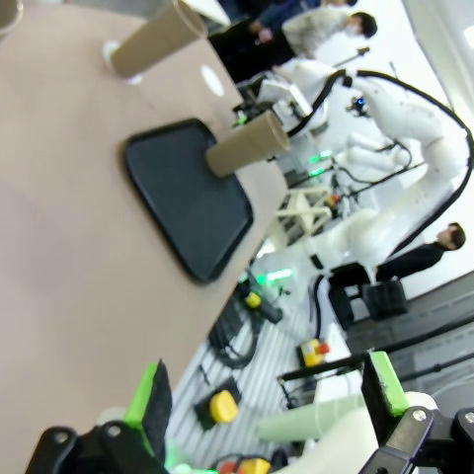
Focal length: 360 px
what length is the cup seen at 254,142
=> 16.5 cm
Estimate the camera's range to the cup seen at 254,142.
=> 68.0 cm
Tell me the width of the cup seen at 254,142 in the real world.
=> 7.1 cm
